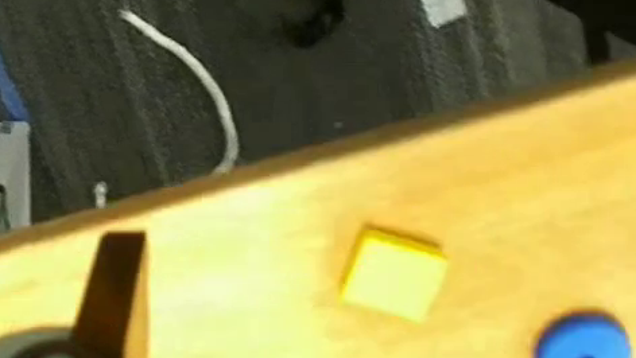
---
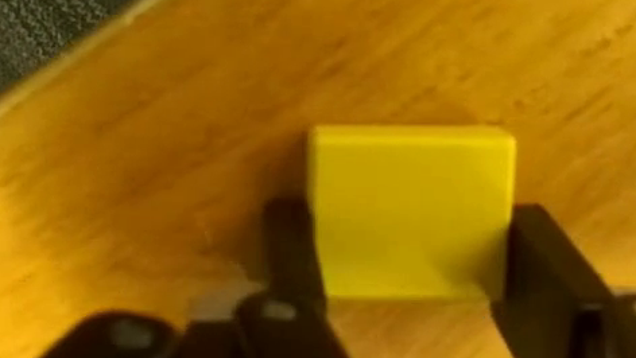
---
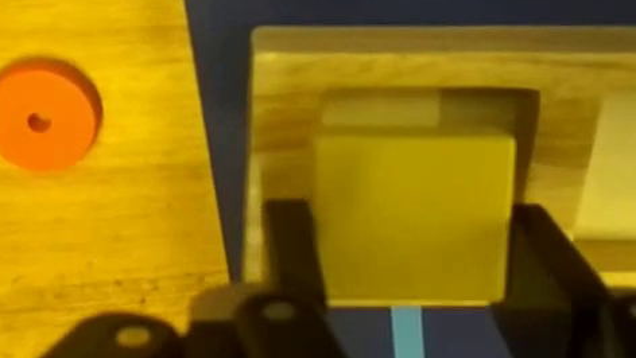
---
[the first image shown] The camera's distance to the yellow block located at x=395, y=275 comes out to 0.368 meters.
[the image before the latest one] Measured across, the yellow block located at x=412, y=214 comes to 0.032 meters.
